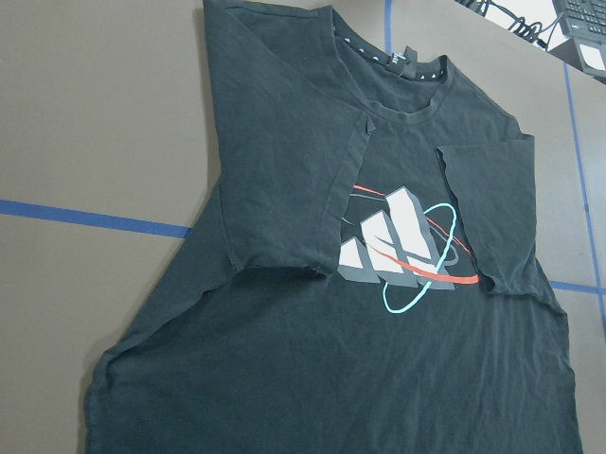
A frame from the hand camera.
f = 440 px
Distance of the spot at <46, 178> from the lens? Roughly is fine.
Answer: ~0.32 meters.
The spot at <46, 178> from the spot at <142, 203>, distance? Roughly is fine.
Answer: ~0.07 meters.
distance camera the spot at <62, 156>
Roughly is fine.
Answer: ~0.33 meters.
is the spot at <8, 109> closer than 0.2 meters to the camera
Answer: No.
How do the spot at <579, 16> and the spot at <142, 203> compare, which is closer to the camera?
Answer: The spot at <142, 203>.
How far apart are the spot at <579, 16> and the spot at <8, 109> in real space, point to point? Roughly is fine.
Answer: ~1.20 meters.
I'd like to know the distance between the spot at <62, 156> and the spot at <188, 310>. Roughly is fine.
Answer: ~0.15 meters.
